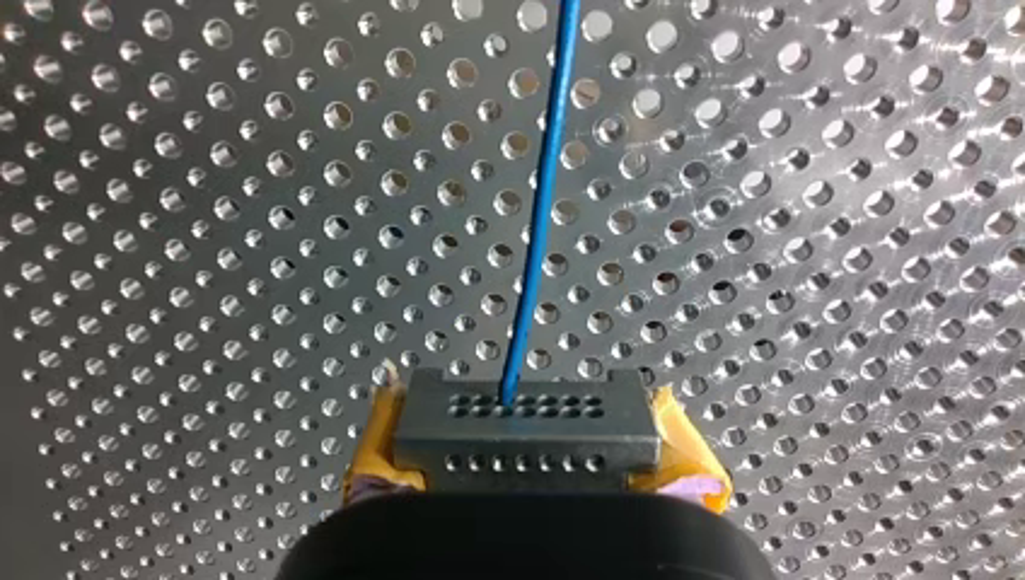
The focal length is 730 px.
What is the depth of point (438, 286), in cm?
27.0
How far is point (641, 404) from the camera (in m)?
0.12
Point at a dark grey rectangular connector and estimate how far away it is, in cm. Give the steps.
Pixel: (564, 441)
Edges: (397, 430), (656, 430)
Apparent size = 656 − 397 = 259 px
True size ≈ 4.1 cm
Distance from the camera = focal length × true size / apparent size = 730 × 4.1 / 259 = 11.6 cm
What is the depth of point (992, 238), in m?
0.24
